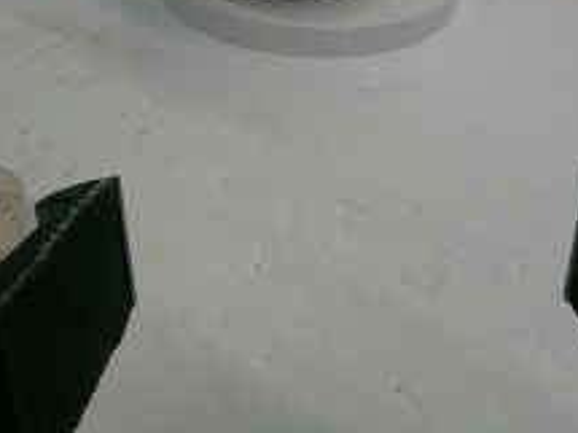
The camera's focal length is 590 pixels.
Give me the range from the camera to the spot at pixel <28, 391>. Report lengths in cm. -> approx. 7.4 centimeters
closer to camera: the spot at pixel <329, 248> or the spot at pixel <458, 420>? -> the spot at pixel <458, 420>
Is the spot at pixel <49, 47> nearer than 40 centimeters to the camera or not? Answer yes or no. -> yes
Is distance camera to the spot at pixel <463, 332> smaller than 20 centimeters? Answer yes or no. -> yes
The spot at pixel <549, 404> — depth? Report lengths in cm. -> approx. 15.6 centimeters
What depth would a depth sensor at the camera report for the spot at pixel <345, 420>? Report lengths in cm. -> approx. 15.0 centimeters
